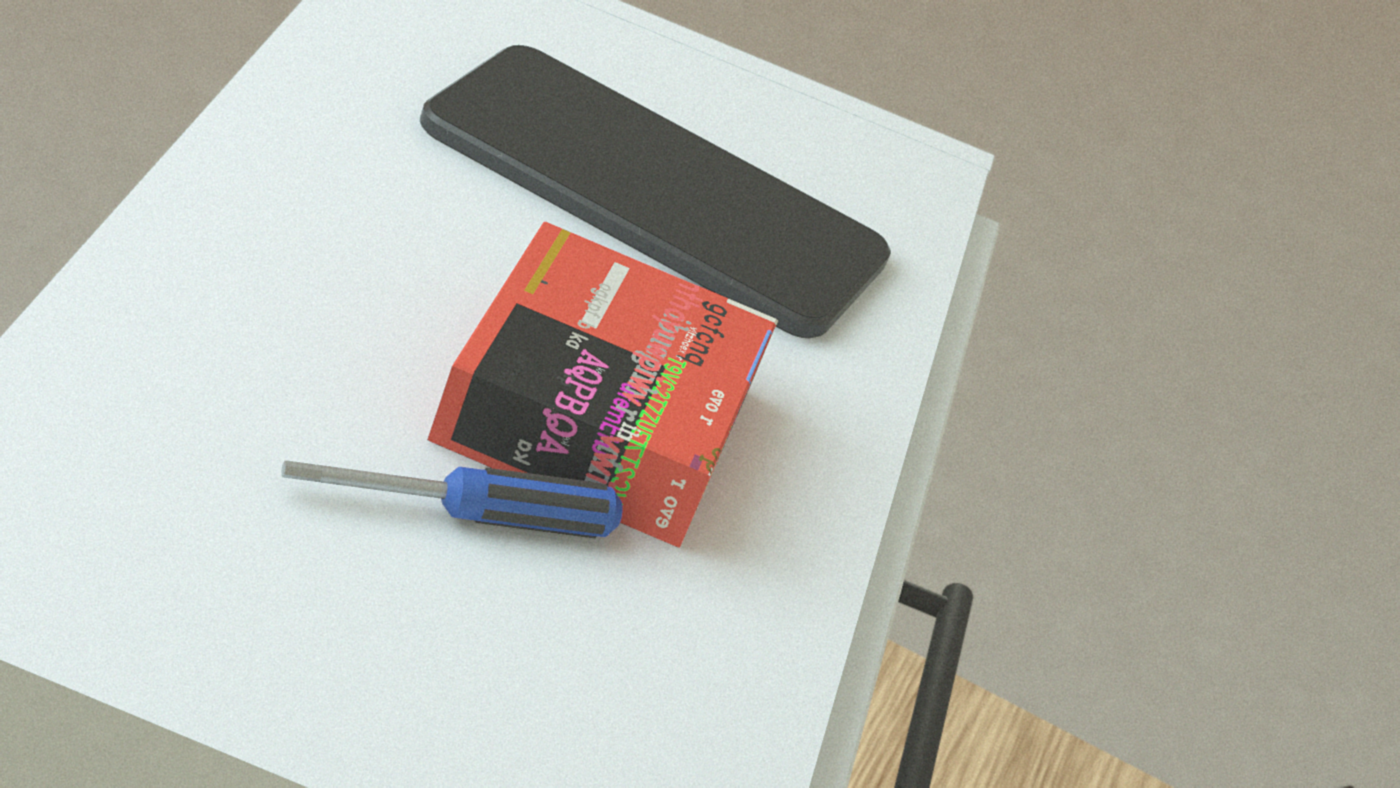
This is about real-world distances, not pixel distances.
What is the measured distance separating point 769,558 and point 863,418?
0.285ft

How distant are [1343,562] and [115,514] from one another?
2756 mm

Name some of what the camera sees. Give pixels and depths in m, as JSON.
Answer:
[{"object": "phone", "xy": [658, 188], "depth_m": 0.863}, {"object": "screwdriver", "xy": [492, 496], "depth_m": 0.701}]

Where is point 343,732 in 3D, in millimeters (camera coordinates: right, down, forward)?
(-86, 82, 630)

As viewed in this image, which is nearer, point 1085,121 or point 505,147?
point 505,147

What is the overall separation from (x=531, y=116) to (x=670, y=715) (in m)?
0.271

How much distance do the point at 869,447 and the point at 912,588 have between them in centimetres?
10.2

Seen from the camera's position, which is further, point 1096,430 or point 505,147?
point 1096,430

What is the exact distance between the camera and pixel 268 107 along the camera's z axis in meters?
0.841

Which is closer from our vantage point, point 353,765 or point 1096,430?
point 353,765

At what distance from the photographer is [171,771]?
0.619m

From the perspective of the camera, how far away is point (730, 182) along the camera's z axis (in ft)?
2.892

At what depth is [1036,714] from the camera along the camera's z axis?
110.75 inches

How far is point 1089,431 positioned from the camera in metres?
3.298

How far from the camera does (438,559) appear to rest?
2.271ft

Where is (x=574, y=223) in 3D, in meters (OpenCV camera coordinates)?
(-0.041, -0.055, 0.845)

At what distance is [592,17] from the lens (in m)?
0.961

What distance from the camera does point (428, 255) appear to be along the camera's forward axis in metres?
0.804
